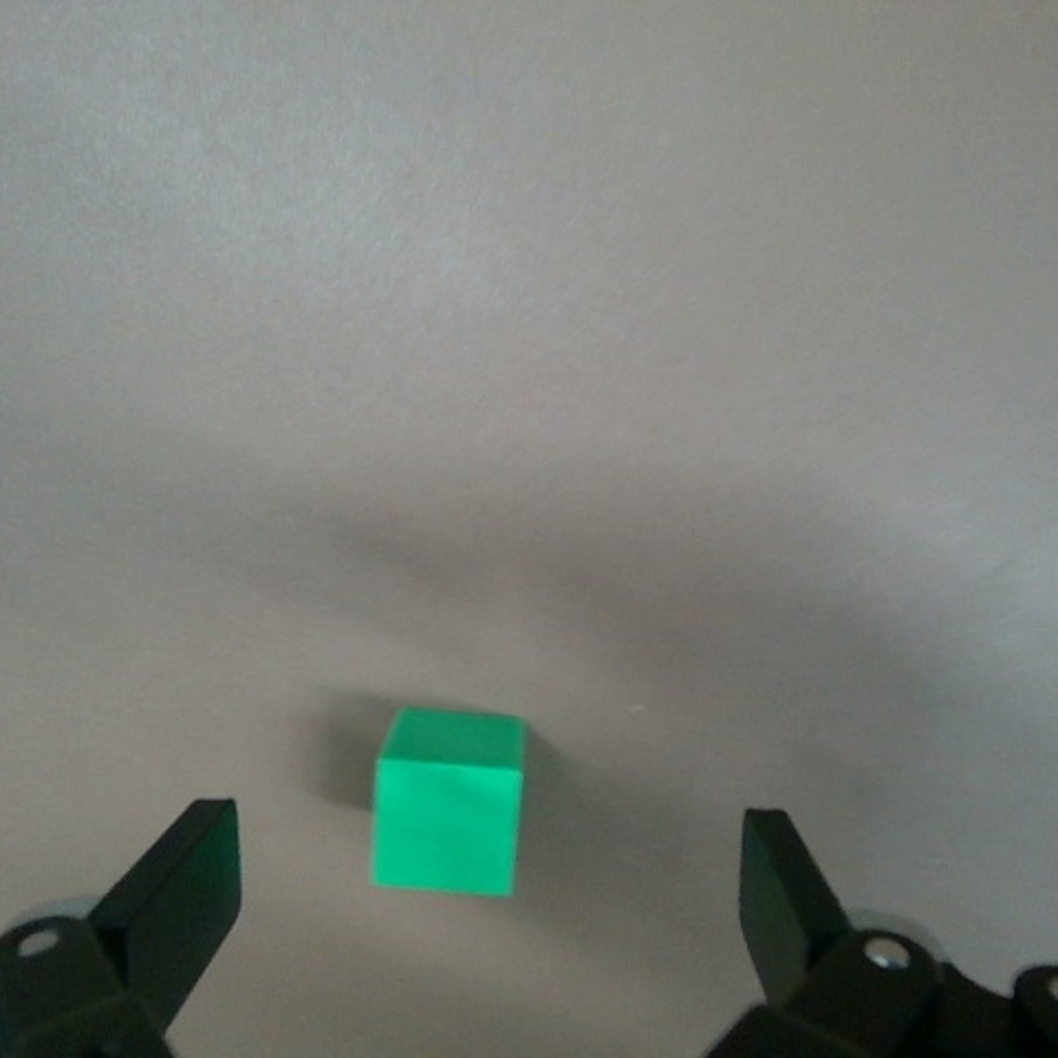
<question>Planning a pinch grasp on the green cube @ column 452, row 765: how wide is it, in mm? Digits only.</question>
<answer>33</answer>
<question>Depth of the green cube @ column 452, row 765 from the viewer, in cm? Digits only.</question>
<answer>19.8</answer>
